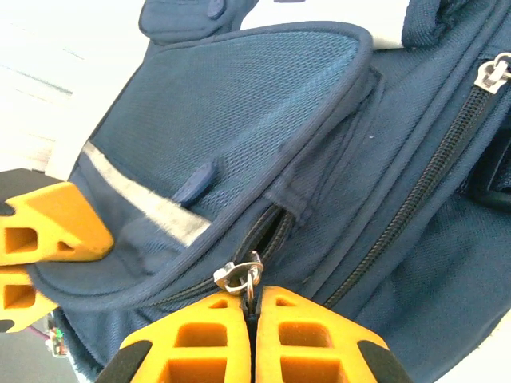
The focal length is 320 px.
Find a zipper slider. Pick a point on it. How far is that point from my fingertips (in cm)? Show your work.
Where the fingertips would meet: pixel (255, 302), depth ≈ 9.4 cm
Zipper slider: pixel (233, 278), depth ≈ 8.1 cm
Ahead = object depth - fingertip depth = 8.1 - 9.4 = -1.3 cm
Right of the fingertips ≈ -0.6 cm
Down from the fingertips ≈ -1.1 cm
Distance = √(ahead² + right² + down²) = √((-1.3)² + (-0.6)² + (-1.1)²) = 1.8 cm
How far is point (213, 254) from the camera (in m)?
0.088
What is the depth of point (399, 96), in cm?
10.6
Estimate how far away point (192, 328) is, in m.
0.071
